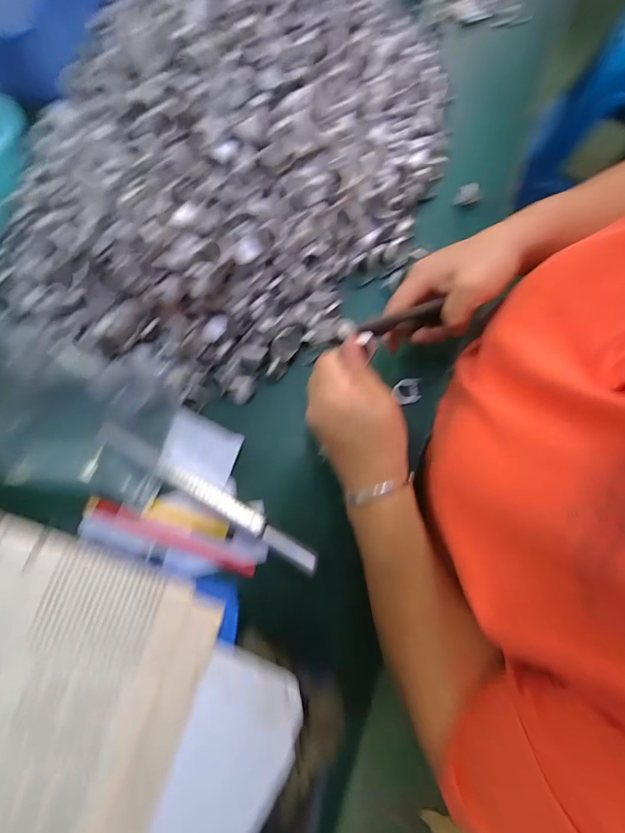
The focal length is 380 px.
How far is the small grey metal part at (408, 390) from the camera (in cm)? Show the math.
Edge pixels: (392, 392), (420, 392)
True size: about 2.8 cm
Size in pixels = 420 - 392 = 28 px
Depth = focal length * true size / size in pixels = 380 * 2.8 / 28 = 38.0 cm
